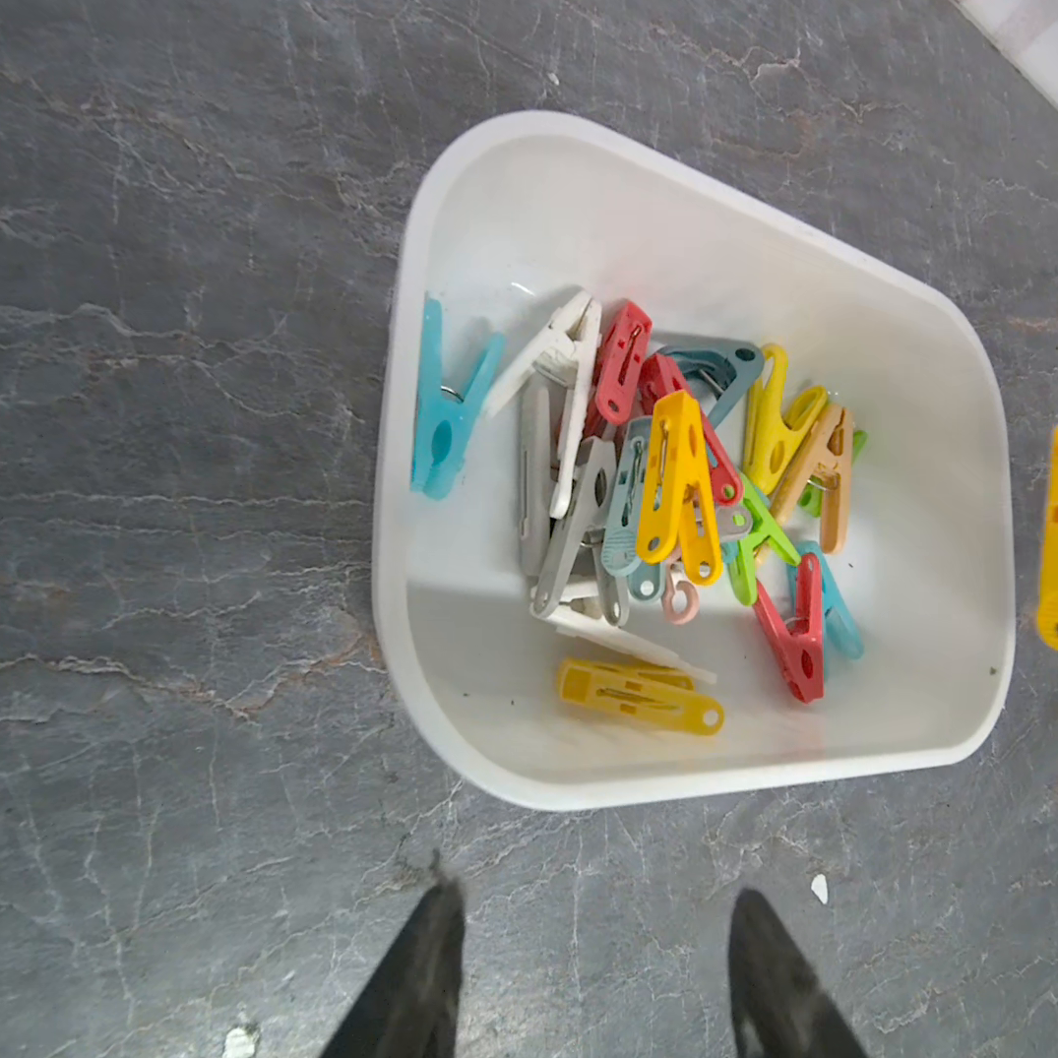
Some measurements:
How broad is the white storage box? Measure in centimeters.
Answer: 16.2
